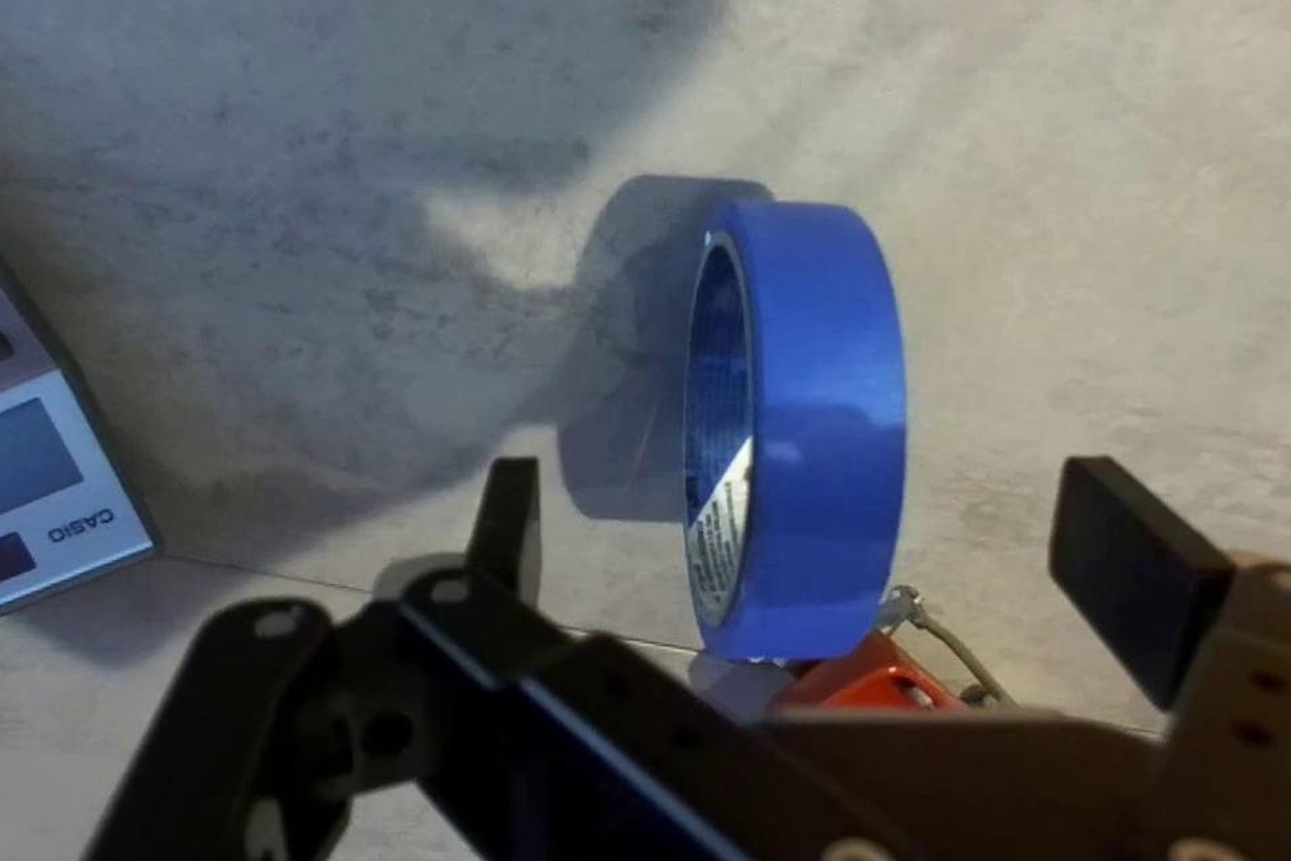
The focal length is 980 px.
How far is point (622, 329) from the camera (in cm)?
24.8
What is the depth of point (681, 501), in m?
0.27
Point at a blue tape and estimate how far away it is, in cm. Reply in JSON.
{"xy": [835, 433], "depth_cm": 15.8}
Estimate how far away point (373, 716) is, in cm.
11.3
